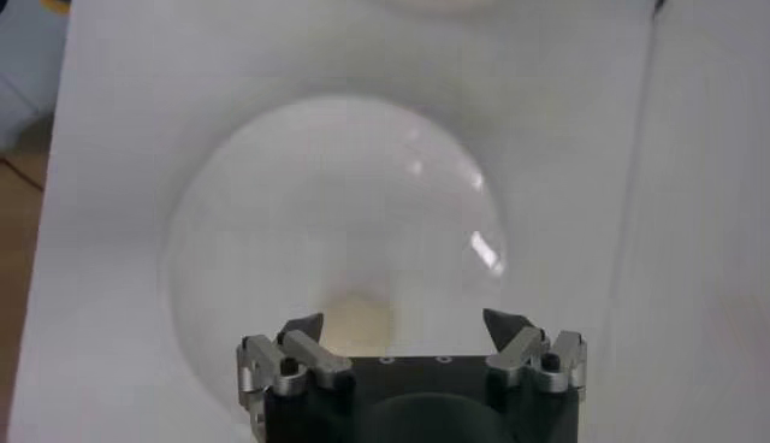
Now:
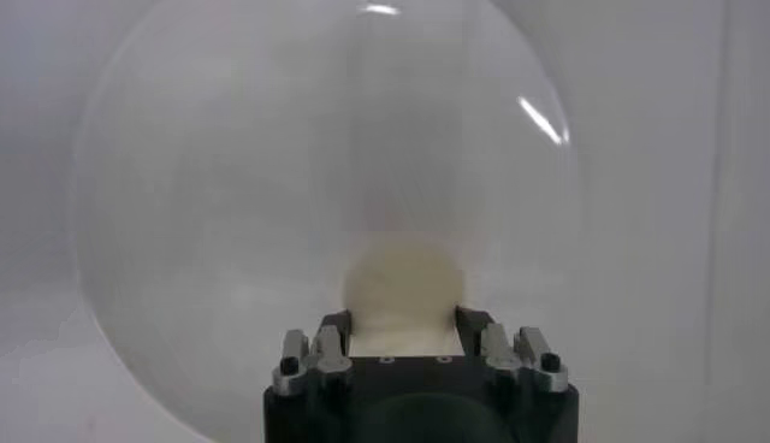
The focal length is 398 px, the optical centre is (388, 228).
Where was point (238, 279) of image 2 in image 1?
[261, 303]
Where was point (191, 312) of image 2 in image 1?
[226, 320]
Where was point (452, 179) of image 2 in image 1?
[418, 256]
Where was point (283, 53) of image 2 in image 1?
[320, 159]
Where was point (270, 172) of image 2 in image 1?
[296, 234]
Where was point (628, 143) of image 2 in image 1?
[549, 247]
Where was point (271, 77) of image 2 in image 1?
[309, 173]
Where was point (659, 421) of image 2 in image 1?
out of view
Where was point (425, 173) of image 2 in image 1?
[400, 249]
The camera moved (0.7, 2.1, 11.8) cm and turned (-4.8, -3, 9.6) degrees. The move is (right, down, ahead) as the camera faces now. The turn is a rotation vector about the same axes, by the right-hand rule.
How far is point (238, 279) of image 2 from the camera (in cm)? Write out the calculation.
Same point in image 1: (261, 303)
Lens distortion: small
Corrected for the turn = (261, 303) rotated by (4.8, 3, -9.6) degrees = (296, 286)
Disparity in x = 296 - 238 = 58 px
Pixels from centre = 296 - 388 = -92 px
Depth = (focal length * move right - pixels from centre * move ahead) / disparity = (398 * 0.7 - (-92) * 11.8) / 58 = (278.6 - (-1085.6)) / 58 = 1364.2 / 58 = 23.5 cm
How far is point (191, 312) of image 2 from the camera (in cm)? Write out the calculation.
Same point in image 1: (226, 320)
Lens distortion: small
Corrected for the turn = (226, 320) rotated by (4.8, 3, -9.6) degrees = (266, 307)
Disparity in x = 266 - 191 = 75 px
Pixels from centre = 266 - 388 = -122 px
Depth = (focal length * move right - pixels from centre * move ahead) / disparity = (398 * 0.7 - (-122) * 11.8) / 75 = (278.6 - (-1439.6)) / 75 = 1718.2 / 75 = 22.9 cm
